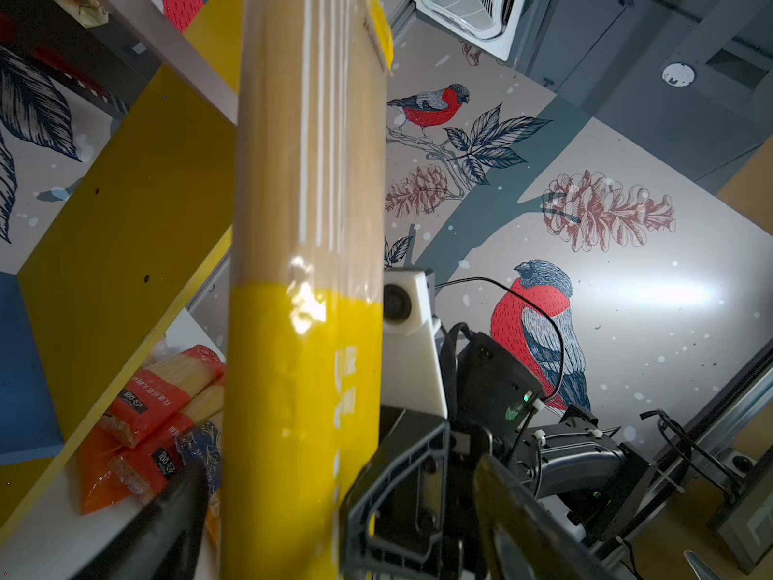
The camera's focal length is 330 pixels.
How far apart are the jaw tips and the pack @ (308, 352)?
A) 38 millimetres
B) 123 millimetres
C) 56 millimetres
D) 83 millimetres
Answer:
A)
